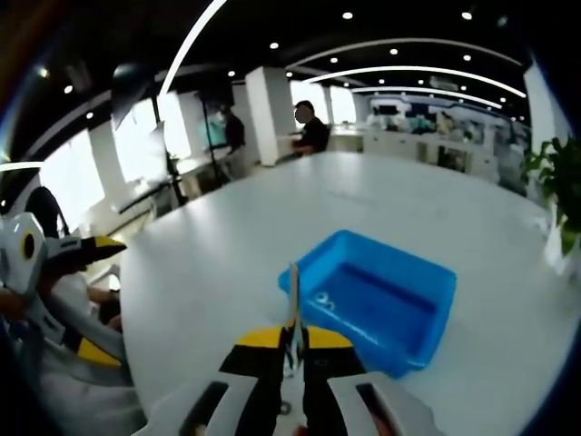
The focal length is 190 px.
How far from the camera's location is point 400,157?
199.3 centimetres

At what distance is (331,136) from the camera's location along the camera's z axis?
291.1 centimetres

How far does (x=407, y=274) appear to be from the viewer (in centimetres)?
20.3

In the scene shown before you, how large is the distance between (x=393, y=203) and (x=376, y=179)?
0.192 m

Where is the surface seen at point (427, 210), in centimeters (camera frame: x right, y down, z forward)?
(31.9, -5.2, 37.8)

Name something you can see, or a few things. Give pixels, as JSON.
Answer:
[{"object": "glints", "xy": [321, 299]}]

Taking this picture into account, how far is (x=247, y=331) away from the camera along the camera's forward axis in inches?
8.01

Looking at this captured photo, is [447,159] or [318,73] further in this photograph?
[318,73]

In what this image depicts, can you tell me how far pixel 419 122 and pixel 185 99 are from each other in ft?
17.573

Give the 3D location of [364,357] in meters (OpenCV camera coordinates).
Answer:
(0.071, 0.126, 0.154)

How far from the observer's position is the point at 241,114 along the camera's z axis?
3.771 meters

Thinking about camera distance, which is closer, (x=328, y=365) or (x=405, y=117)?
(x=328, y=365)

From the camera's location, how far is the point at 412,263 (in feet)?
0.635

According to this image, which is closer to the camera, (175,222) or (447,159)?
(175,222)

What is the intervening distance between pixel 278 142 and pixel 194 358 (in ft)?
12.395

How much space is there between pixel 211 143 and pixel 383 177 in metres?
1.573

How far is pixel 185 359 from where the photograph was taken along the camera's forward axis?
0.168 meters

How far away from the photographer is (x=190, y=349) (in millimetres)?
180
